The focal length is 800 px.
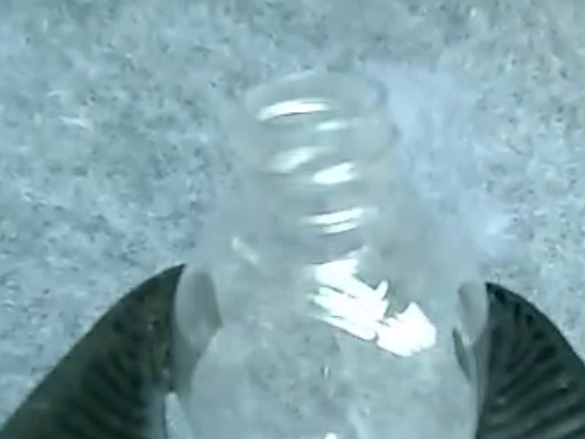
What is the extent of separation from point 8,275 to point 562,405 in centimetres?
11.6

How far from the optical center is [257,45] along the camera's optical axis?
0.521 feet

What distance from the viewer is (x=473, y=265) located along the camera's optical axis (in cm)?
16.7

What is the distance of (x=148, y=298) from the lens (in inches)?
4.79

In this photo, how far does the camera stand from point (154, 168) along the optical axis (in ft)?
0.539

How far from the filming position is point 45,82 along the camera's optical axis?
0.161 m

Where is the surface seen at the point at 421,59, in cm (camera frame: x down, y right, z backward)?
(-3.2, 2.6, -15.8)

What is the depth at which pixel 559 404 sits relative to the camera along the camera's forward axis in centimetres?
9.7

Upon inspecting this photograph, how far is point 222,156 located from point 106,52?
3.0 centimetres

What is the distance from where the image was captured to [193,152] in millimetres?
164

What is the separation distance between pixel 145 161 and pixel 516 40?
79 mm

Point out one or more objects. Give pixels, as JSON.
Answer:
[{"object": "uncapped bottle", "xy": [314, 234]}]

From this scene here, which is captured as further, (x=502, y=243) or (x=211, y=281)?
(x=502, y=243)

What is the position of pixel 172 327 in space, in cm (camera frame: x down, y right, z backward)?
(1.5, -1.7, -11.9)

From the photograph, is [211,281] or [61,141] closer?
[211,281]

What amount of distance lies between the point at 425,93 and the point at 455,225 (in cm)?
2.8

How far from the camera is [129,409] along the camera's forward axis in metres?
0.100
